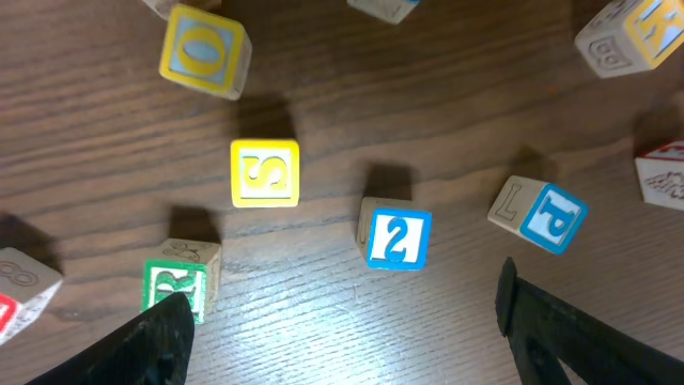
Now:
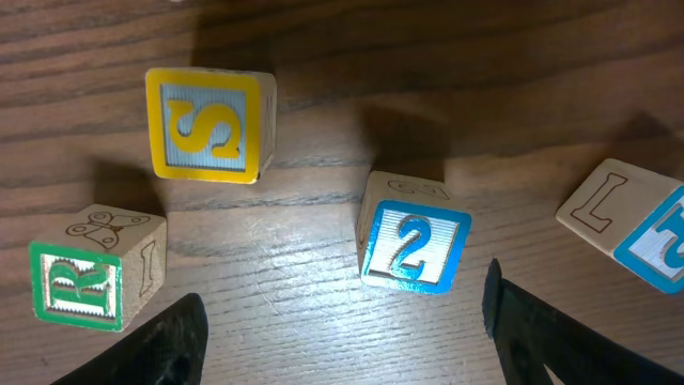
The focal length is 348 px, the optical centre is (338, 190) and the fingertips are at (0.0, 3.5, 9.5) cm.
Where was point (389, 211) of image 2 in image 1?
[381, 215]
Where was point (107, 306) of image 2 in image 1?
[192, 304]
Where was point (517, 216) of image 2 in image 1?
[463, 220]
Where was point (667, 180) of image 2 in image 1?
[540, 182]
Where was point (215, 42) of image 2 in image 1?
[254, 123]
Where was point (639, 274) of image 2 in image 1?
[538, 243]
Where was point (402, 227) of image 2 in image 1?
[390, 225]
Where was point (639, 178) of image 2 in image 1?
[527, 184]
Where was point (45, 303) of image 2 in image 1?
[149, 305]
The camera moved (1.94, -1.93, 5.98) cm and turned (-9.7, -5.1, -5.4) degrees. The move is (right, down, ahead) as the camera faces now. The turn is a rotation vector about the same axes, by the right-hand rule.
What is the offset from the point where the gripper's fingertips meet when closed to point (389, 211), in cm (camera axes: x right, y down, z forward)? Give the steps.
Match in image 1: (381, 215)
Lens distortion: small
With the camera's turn undone = (381, 215) rotated by (9.7, 5.1, 5.4) degrees = (413, 161)
Parallax in y = 161 - 211 = -50 px
Pixels from centre = 161 - 190 = -29 px
Depth = (focal length * move down - pixels from centre * move ahead) / parallax = (348 * (-1.93) - (-29) * 5.98) / (-50) = (-671.64 - (-173.42)) / (-50) = -498.22 / (-50) = 10.0 cm
Right of the camera = (x - centre x) * depth / focal length = (389 - 338) * 10.0 / 348 = 1.5 cm
Down from the camera = (y - centre y) * depth / focal length = (211 - 190) * 10.0 / 348 = 0.6 cm
Offset = (right, down, depth) - fingertips = (1.5, 0.6, 10.0) - (0.0, 3.5, 9.5) = (1.5, -2.9, 0.5) cm
Would closing now pinch that exact spot? no
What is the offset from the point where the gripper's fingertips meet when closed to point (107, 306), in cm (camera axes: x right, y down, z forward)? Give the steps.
Match in image 1: (192, 304)
Lens distortion: small
With the camera's turn undone = (192, 304) rotated by (9.7, 5.1, 5.4) degrees = (225, 227)
Parallax in x = 225 - 107 = 118 px
Pixels from centre = 225 - 338 = -113 px
Depth = (focal length * move right - pixels from centre * move ahead) / parallax = (348 * 1.94 - (-113) * 5.98) / 118 = (675.12 - (-675.74)) / 118 = 1350.86 / 118 = 11.4 cm
Right of the camera = (x - centre x) * depth / focal length = (107 - 338) * 11.4 / 348 = -7.6 cm
Down from the camera = (y - centre y) * depth / focal length = (306 - 190) * 11.4 / 348 = 3.8 cm
Offset = (right, down, depth) - fingertips = (-7.6, 3.8, 11.4) - (0.0, 3.5, 9.5) = (-7.6, 0.3, 1.9) cm
Would closing now pinch that exact spot? no
